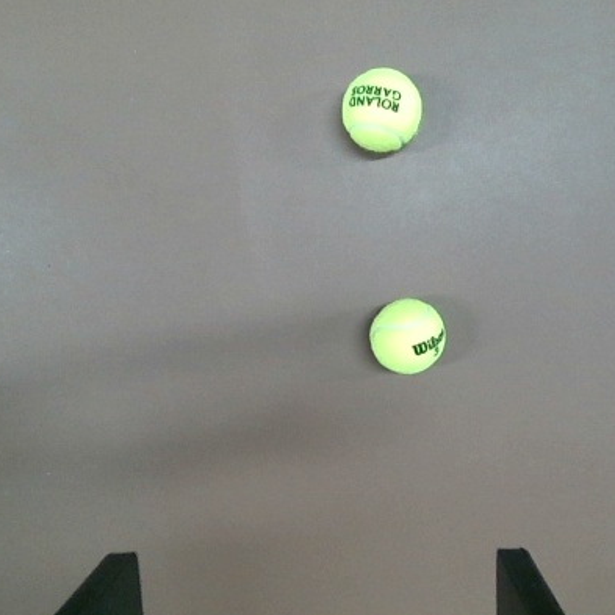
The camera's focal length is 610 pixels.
The span of the yellow-green tennis ball @ (381, 107) from edge to edge is 65 mm.
